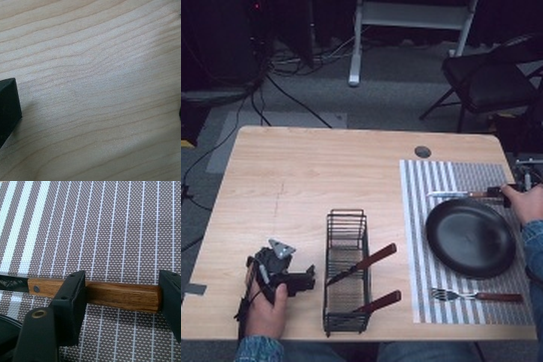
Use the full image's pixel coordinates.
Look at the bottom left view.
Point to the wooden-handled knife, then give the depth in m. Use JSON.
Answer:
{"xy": [45, 287], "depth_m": 0.120}

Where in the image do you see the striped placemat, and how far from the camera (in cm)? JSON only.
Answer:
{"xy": [130, 226], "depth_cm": 13.8}

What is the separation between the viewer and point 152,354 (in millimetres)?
107

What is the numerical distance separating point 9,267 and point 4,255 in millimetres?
16

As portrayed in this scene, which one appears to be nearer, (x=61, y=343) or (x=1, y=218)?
(x=61, y=343)

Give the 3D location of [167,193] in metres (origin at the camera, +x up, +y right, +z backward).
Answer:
(0.068, 0.067, -0.136)

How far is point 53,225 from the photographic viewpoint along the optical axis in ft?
0.545

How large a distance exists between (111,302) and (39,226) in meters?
0.119

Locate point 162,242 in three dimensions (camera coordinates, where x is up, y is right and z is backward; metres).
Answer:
(0.023, 0.058, -0.125)

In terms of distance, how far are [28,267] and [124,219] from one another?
99 millimetres

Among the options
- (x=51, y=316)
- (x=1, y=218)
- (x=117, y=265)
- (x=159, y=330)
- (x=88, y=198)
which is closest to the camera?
(x=51, y=316)

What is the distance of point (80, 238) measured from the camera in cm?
15.2

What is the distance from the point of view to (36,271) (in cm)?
15.7

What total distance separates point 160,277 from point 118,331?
0.054 meters

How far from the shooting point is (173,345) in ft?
0.341

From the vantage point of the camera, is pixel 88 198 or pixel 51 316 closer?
pixel 51 316

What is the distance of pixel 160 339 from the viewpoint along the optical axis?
0.107m

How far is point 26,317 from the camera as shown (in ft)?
0.220

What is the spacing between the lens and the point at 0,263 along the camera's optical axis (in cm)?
17.4
